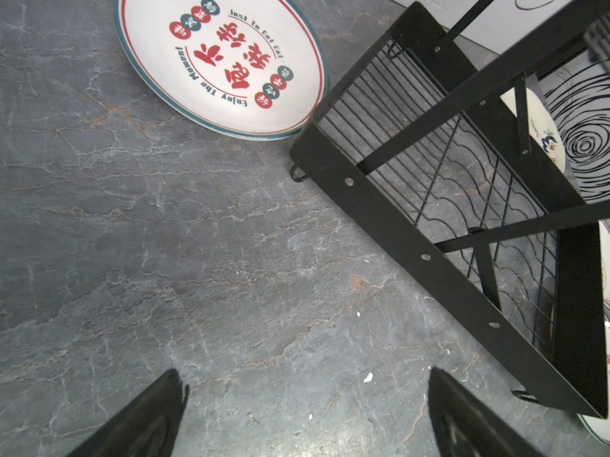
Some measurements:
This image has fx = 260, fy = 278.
- Find the depth of the red-lettered plate seen at (222, 60). Give it in m.
- roughly 0.266 m
- Find the depth of pixel (335, 304). Give it in m.
- roughly 0.253 m
- Find the depth of pixel (89, 227). Give it in m.
- roughly 0.189 m
- Find the depth of pixel (249, 389). Give it in m.
- roughly 0.203 m
- Find the depth of pixel (230, 363). Give it in m.
- roughly 0.202 m
